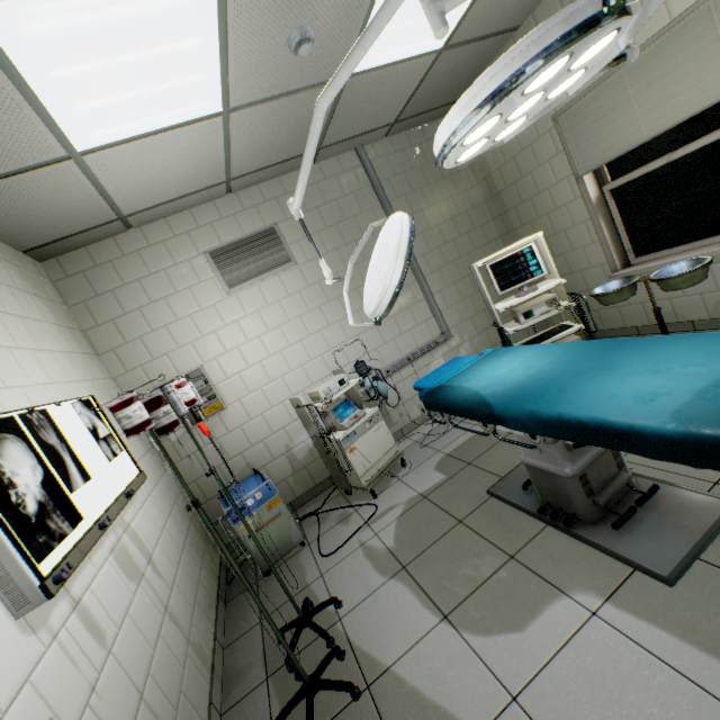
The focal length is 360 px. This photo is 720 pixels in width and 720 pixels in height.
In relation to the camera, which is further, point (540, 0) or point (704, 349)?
point (540, 0)

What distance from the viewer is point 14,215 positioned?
2488 mm

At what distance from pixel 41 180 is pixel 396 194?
3.38 meters

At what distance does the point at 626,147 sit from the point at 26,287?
198 inches

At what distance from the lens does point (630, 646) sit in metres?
1.42

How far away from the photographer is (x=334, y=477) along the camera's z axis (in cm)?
360

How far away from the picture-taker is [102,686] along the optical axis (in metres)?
1.39

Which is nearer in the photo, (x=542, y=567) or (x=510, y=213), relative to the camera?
(x=542, y=567)

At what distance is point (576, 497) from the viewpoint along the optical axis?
1952mm

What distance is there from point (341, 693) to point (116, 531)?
4.89 ft

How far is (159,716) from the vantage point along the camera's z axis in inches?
62.4

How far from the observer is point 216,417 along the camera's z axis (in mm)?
3699

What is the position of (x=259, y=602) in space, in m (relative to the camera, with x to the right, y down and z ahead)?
(-0.48, 1.15, 1.71)

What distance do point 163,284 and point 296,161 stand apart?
187 centimetres

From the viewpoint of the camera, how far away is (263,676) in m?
2.11

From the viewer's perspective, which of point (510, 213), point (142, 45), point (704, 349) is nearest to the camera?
point (704, 349)

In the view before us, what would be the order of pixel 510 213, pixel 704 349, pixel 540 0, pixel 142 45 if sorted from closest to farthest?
1. pixel 704 349
2. pixel 142 45
3. pixel 540 0
4. pixel 510 213

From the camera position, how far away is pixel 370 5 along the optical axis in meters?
2.28

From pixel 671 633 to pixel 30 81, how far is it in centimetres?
364

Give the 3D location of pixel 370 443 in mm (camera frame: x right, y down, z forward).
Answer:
(103, 807, 3467)

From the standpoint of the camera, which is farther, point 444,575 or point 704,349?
point 444,575

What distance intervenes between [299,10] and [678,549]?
3384 millimetres

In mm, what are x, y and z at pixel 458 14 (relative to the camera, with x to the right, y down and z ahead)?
(758, -2665, 2773)
